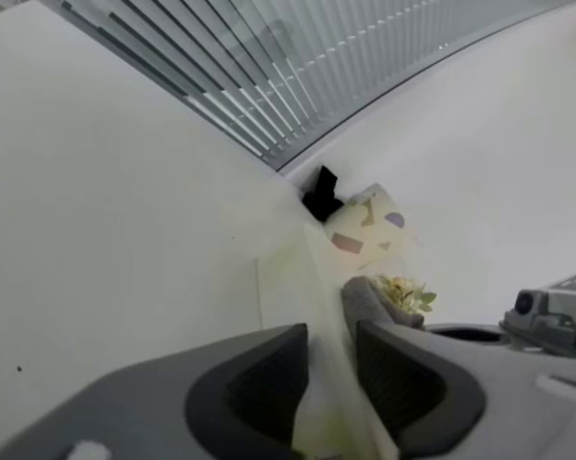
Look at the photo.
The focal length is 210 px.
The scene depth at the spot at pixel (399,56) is 13 in.
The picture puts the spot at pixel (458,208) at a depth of 20 in.
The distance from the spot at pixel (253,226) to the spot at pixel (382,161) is 23 in.
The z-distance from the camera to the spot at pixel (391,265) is 24 in.
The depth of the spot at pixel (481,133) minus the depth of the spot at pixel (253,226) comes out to 9 in.
